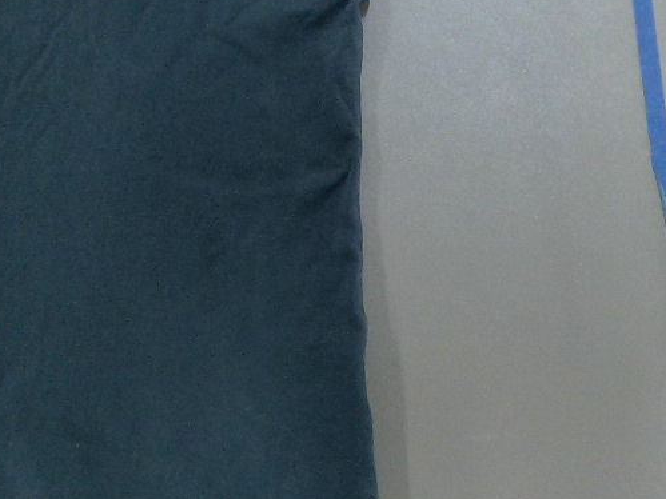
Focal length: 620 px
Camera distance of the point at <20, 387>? About 0.309 meters from the camera.
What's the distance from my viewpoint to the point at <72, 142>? The depth is 0.326 meters.
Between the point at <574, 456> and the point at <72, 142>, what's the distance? Looks like 0.291 meters.
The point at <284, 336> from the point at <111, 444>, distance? Estimated: 0.097 meters.
